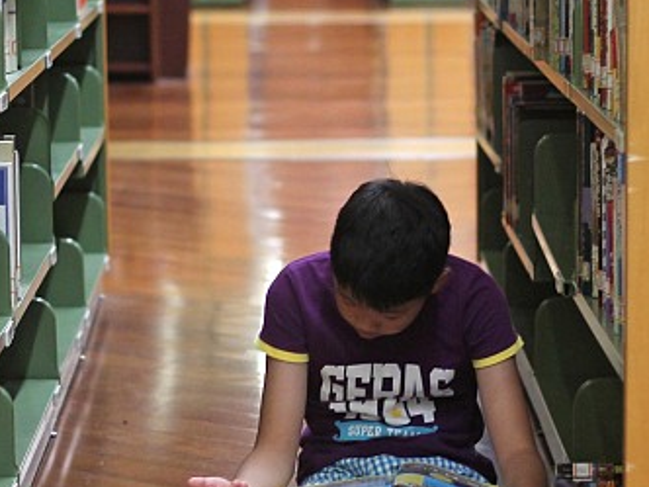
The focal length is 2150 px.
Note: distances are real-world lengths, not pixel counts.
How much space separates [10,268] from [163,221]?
3.30 m

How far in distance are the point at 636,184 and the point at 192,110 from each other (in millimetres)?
6913

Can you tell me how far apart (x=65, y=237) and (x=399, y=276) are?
2.78m

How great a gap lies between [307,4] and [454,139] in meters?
6.58

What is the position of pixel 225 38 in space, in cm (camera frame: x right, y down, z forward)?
(-60, -125, 1307)

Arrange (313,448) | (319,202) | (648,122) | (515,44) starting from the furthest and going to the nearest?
(319,202), (515,44), (313,448), (648,122)

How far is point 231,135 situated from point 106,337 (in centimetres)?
346

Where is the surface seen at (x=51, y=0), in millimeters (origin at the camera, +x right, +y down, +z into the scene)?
(-689, -613, 5406)

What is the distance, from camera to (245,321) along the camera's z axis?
583 centimetres

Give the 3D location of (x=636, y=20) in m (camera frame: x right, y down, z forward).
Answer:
(0.44, -0.31, 3.06)

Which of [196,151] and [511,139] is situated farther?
[196,151]

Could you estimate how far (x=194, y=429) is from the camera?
483cm

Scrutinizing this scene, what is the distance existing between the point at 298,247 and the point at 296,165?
158 cm

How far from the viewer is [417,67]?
11.4 meters

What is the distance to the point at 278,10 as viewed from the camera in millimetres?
14891

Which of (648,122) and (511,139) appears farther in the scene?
(511,139)

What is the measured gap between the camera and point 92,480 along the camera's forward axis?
4.42 meters

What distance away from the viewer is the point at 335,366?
3638 mm

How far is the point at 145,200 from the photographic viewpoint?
769 centimetres

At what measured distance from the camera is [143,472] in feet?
14.7

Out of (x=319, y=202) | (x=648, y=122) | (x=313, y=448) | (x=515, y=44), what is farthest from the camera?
(x=319, y=202)

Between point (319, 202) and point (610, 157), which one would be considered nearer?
point (610, 157)

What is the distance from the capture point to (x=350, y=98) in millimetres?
10151
